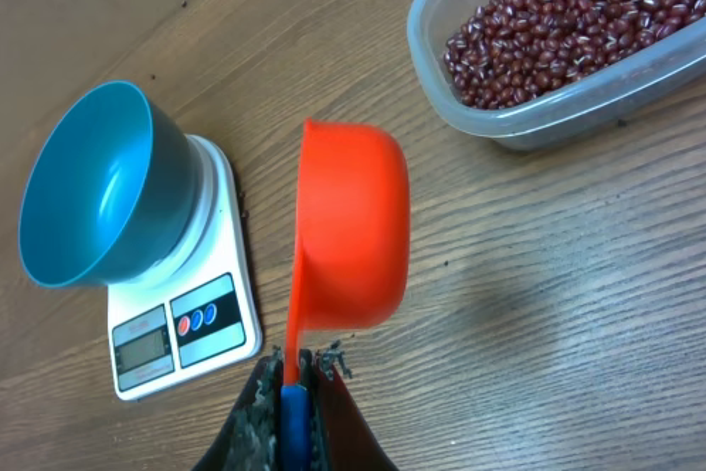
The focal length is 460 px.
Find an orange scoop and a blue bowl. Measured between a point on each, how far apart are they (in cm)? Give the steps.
Orange scoop: pixel (350, 263), depth ≈ 9.4 cm
Blue bowl: pixel (111, 187), depth ≈ 43.1 cm
Difference across the image ≈ 19.6 cm
Depth difference = 43.1 - 9.4 = 33.7 cm
Straight-line distance = sqrt(difference across the image^2 + depth difference^2) = sqrt(19.6^2 + 33.7^2) = 39.0 cm
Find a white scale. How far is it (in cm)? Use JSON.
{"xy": [185, 329], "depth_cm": 35.9}
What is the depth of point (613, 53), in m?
0.222
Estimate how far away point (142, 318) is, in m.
0.385
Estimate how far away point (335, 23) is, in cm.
40.2
